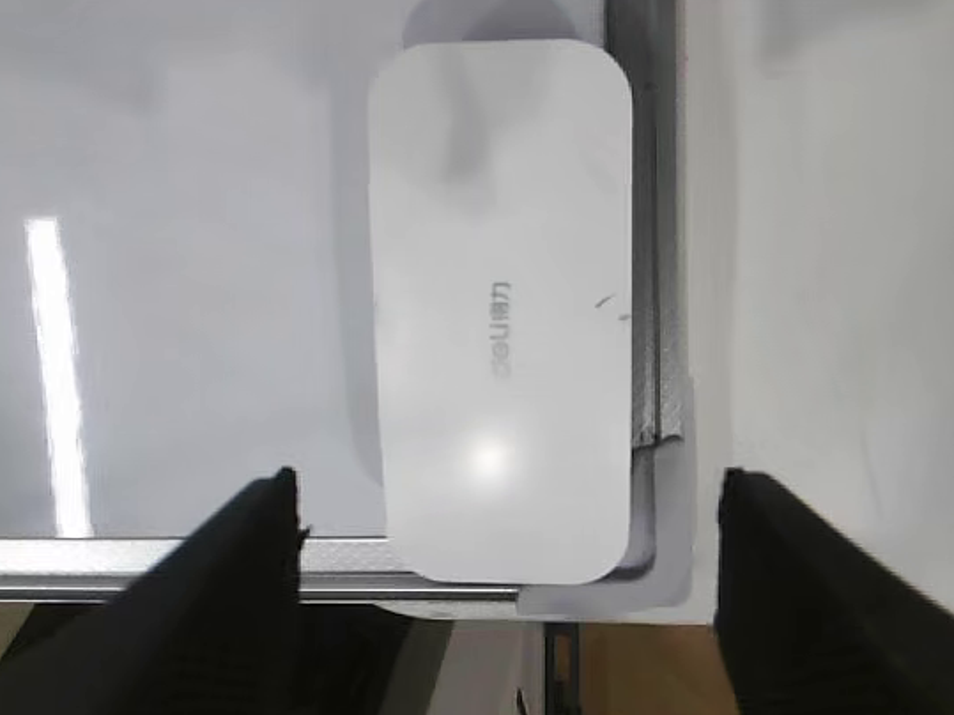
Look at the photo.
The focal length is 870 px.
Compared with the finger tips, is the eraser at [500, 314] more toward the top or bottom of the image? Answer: top
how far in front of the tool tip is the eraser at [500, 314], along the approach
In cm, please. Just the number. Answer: 9.4
